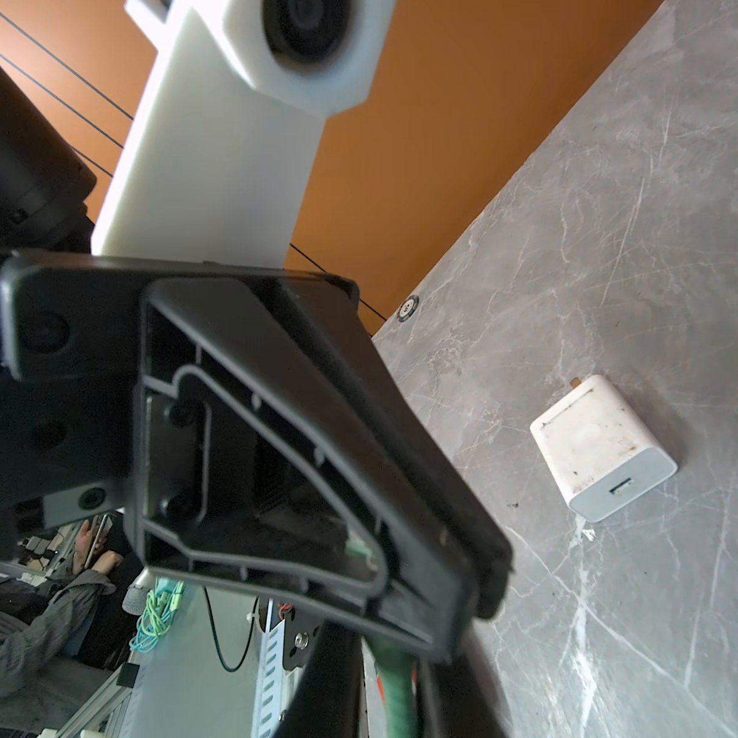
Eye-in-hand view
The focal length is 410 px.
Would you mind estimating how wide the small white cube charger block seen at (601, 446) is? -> About 0.054 m.
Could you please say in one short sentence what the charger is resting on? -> The charger is resting on a grey, marble-patterned surface.
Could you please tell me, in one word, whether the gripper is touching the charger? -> No
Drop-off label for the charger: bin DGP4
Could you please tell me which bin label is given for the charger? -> Bin DGP4
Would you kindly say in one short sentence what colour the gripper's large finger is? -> The gripper's large finger is black.
